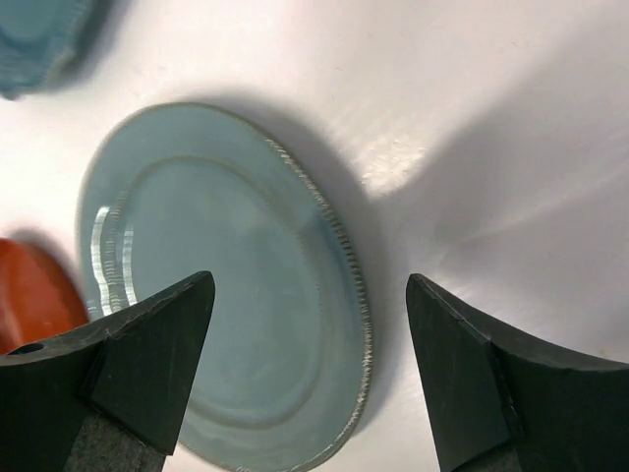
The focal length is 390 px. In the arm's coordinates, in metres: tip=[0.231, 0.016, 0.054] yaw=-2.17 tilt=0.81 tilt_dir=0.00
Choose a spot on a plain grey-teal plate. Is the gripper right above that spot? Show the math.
Plain grey-teal plate: pixel (191, 192)
Where the gripper would land: (353, 257)
Error right in the picture ≈ -0.108 m
Error up in the picture ≈ 0.024 m
Picture right, in the arm's axes = (cos(yaw), sin(yaw)) = (cos(-2.17), sin(-2.17)) = (-0.564, -0.826)
Picture up, in the arm's axes = (-sin(yaw), cos(yaw)) = (0.826, -0.564)
Move = error right × picture right + error up × picture up = -0.108 × (-0.564, -0.826) + 0.024 × (0.826, -0.564) = (0.081, 0.076) m
New position = tip + move = (0.231, 0.016) + (0.081, 0.076) = (0.312, 0.092) m
Length of the move = √(0.081² + 0.076²) = 0.111 m
Lined up (within 0.02 m)? 0.111 ≥ 0.02, so no
